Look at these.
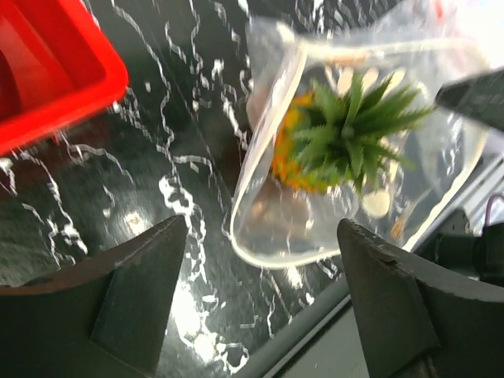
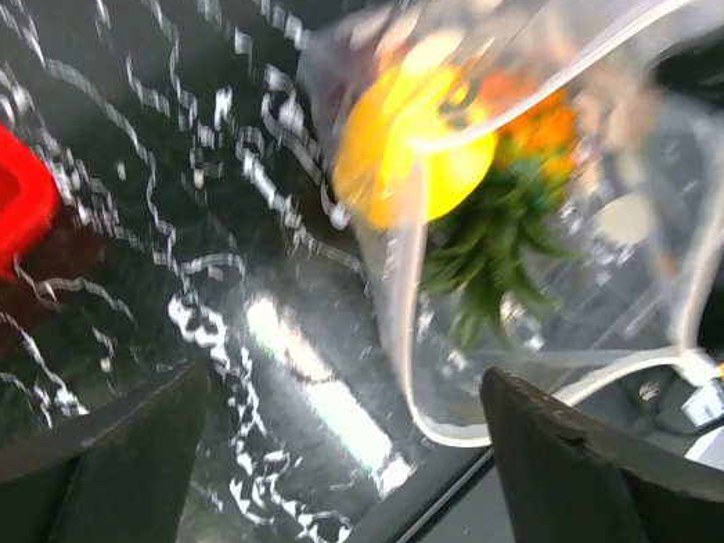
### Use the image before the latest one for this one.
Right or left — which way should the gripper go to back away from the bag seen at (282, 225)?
left

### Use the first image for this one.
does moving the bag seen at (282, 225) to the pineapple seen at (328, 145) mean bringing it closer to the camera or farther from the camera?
closer

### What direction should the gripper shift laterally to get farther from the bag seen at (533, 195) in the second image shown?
left

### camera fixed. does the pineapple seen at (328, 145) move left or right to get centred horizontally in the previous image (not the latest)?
left

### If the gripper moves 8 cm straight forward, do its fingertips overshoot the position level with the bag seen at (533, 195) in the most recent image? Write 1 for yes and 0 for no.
0

